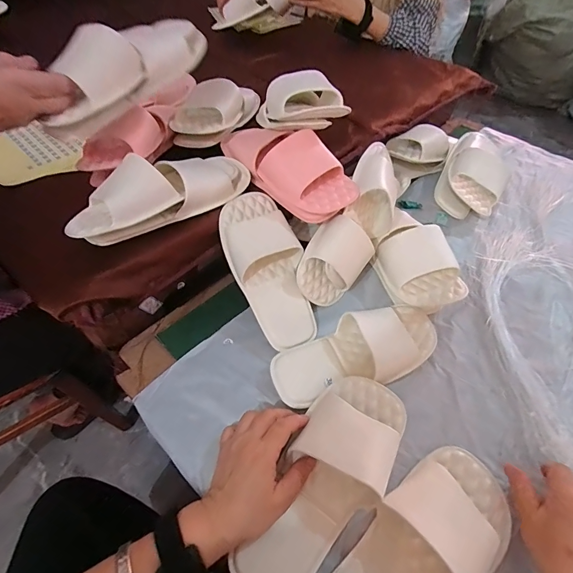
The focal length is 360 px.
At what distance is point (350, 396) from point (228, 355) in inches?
6.50

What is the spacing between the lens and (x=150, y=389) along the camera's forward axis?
1.455 feet

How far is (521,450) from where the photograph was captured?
1.341ft

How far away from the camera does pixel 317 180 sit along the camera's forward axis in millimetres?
501

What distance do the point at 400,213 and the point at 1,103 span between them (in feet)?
1.74

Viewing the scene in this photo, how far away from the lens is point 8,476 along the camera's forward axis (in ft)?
3.27

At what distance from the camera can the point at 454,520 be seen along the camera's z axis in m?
0.34

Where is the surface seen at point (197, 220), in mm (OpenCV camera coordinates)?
(-121, -90, 488)

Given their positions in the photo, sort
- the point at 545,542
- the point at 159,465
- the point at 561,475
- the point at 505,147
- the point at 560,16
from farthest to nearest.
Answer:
the point at 560,16, the point at 159,465, the point at 505,147, the point at 561,475, the point at 545,542

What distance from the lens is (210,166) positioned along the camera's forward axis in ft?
1.66

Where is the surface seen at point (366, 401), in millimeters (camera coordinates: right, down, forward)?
(93, 134, 419)

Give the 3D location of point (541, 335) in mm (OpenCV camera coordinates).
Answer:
(364, 70, 512)

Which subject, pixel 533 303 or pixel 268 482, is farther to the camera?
pixel 533 303

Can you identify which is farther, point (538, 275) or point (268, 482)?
point (538, 275)

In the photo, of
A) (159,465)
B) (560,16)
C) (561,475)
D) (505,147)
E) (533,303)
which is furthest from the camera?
(560,16)

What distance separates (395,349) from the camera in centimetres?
44.8

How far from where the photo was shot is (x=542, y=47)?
6.908ft

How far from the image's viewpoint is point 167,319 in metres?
0.51

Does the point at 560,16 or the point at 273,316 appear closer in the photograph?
the point at 273,316

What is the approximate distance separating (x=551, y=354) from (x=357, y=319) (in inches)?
11.00

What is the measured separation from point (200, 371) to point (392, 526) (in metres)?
0.27

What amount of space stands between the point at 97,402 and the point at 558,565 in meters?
1.09

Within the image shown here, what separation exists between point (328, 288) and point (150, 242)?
25.1cm
